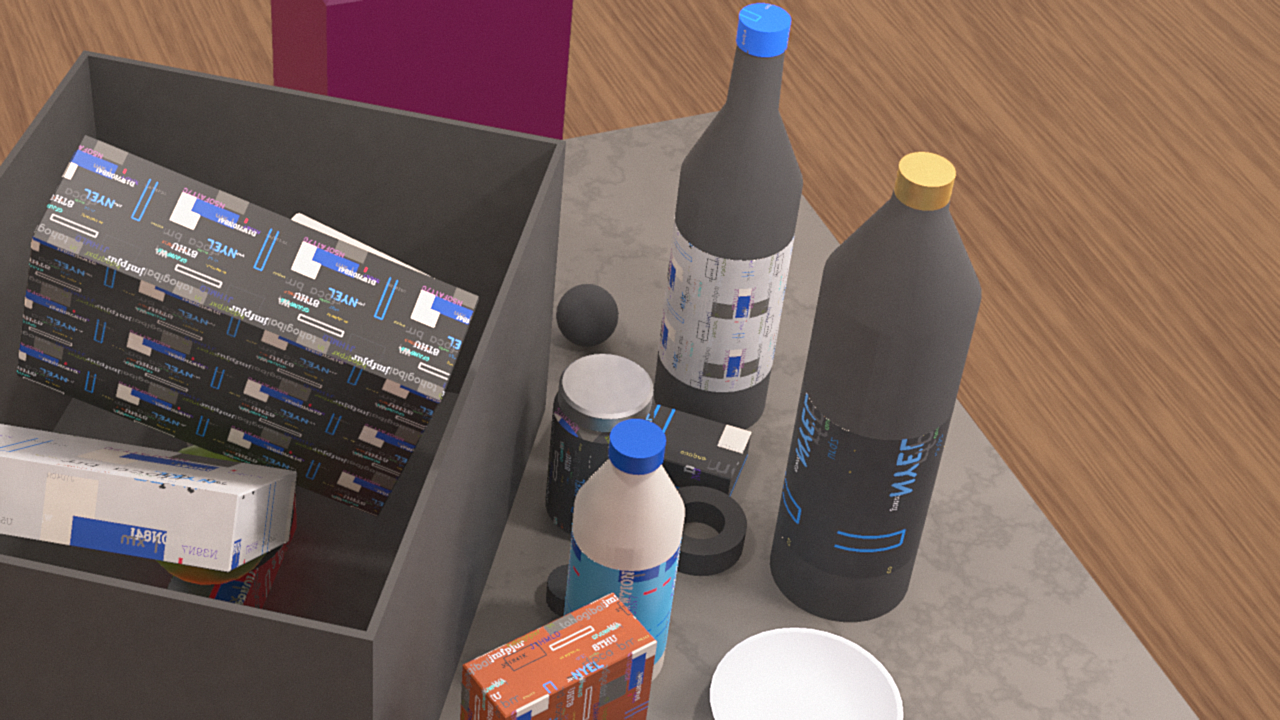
the surface at 829,641 z distance from camera - 4.1 ft
depth at the bottle at pixel 732,240 - 4.3 ft
point-to-point distance the box at pixel 235,326–the surface at 754,674 - 1.3 ft
the box at pixel 235,326 depth from viewpoint - 3.4 ft
